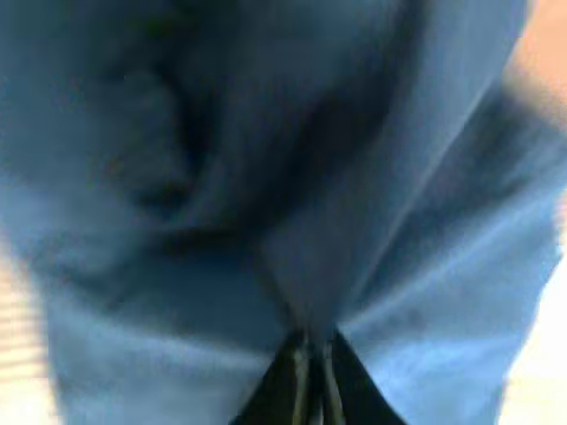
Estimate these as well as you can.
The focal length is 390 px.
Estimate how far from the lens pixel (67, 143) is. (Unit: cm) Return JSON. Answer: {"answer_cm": 19.3}
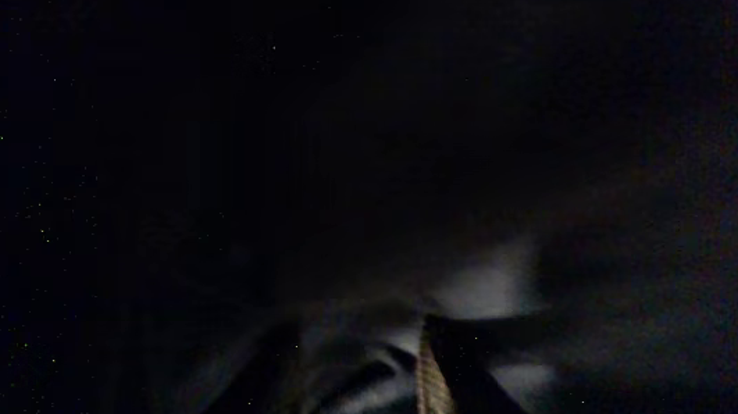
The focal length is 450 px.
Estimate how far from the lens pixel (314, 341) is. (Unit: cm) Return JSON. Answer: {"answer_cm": 12.3}
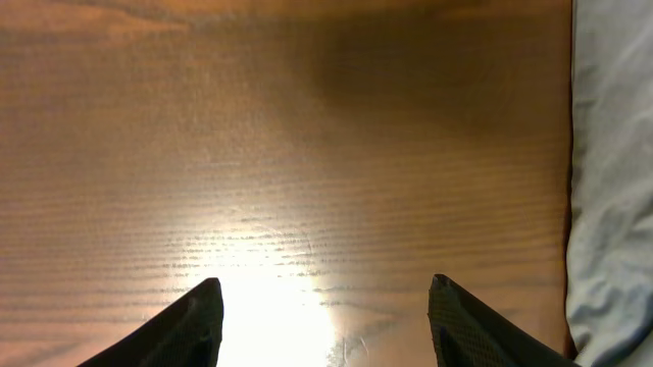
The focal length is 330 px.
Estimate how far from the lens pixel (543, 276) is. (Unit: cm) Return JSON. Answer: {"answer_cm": 21.0}
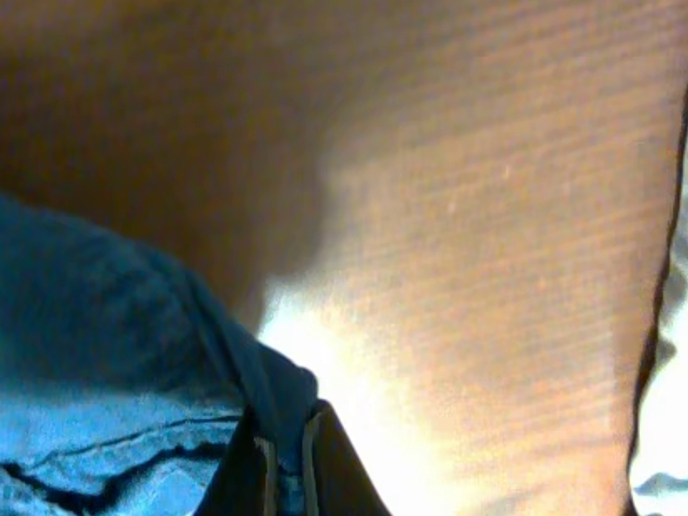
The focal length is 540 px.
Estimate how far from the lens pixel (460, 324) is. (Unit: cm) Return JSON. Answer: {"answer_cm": 16.3}
